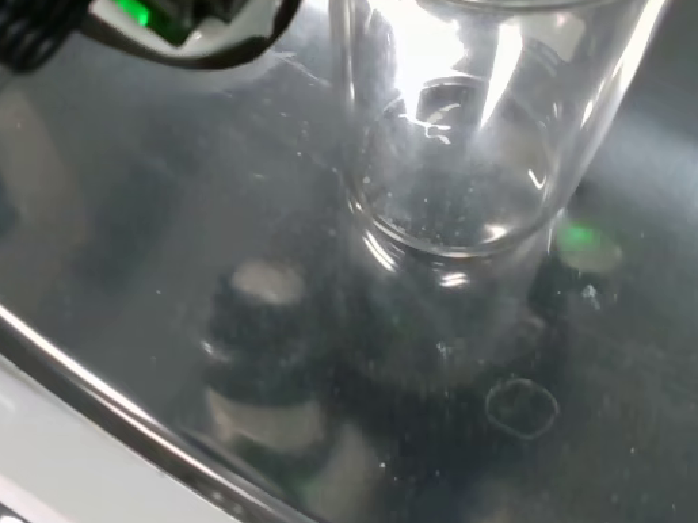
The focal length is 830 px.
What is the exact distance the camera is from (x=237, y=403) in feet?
0.507

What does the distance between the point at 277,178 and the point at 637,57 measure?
85 millimetres

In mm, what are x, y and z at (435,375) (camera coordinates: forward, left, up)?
(157, -17, -22)

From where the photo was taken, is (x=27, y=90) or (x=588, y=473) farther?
(x=27, y=90)

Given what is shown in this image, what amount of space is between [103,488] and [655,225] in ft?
0.403

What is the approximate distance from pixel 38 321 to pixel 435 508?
0.271 feet

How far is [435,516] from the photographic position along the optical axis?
14.7 cm

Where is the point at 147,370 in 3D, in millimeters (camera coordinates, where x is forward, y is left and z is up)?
(156, 38, -21)

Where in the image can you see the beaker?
(469, 125)

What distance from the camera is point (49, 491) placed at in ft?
0.540

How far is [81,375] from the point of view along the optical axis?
154mm

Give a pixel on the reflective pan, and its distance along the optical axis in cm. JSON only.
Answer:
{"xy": [98, 259], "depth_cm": 16.7}

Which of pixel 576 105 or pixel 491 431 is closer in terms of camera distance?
pixel 491 431

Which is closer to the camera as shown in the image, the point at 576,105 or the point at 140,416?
the point at 140,416

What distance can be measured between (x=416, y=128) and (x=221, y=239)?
0.049 metres

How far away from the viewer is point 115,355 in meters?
0.157

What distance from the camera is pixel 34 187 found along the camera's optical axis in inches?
6.85

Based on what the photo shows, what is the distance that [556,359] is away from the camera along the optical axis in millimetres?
159

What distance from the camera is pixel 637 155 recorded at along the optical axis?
177mm
